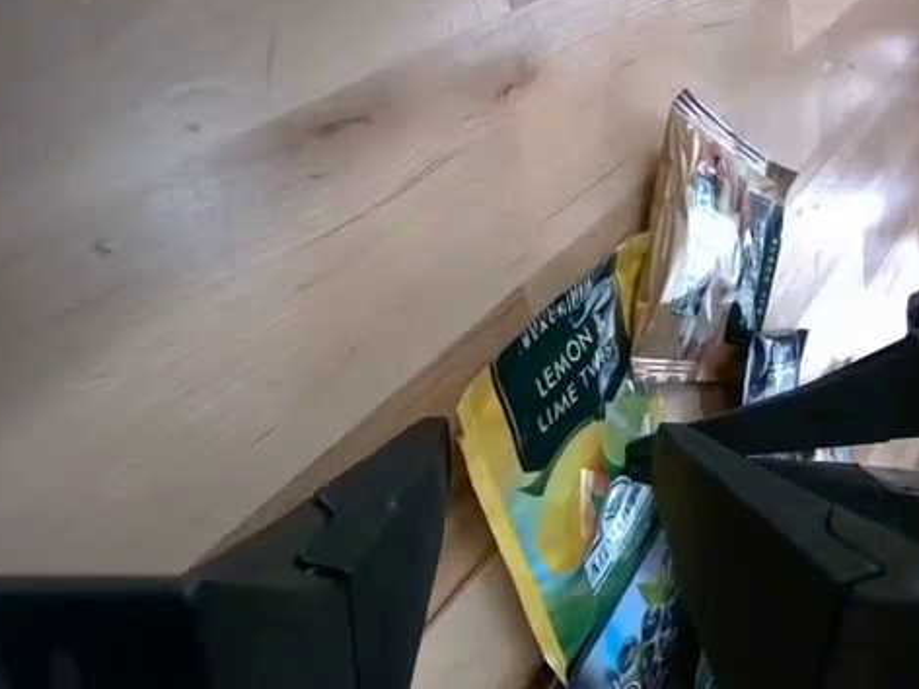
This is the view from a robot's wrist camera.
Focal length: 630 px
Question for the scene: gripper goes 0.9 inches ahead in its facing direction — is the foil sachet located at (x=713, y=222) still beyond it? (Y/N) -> Y.
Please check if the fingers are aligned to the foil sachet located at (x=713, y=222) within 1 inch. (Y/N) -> N.
